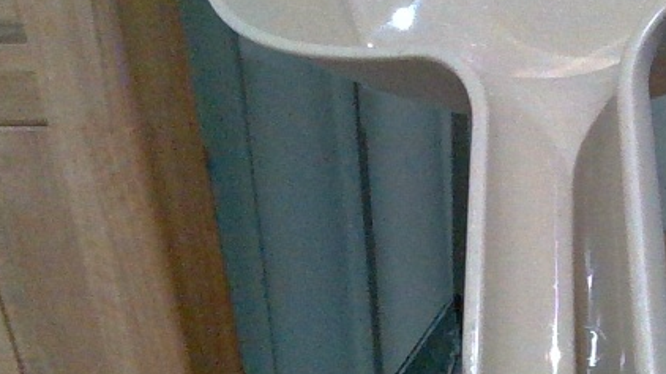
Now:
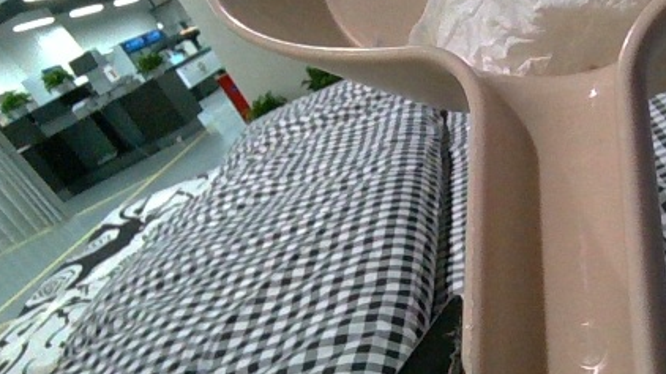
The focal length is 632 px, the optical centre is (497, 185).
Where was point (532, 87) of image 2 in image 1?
moved
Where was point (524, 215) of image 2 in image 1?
moved
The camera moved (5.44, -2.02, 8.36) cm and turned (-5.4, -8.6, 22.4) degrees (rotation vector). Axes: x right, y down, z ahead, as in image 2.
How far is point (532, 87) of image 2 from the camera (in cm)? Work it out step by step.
Same point in image 1: it moved, so can't triangulate
Estimated depth ≈ 11.4 cm
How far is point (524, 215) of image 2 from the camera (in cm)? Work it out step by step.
Same point in image 1: it moved, so can't triangulate
Estimated depth ≈ 10.1 cm
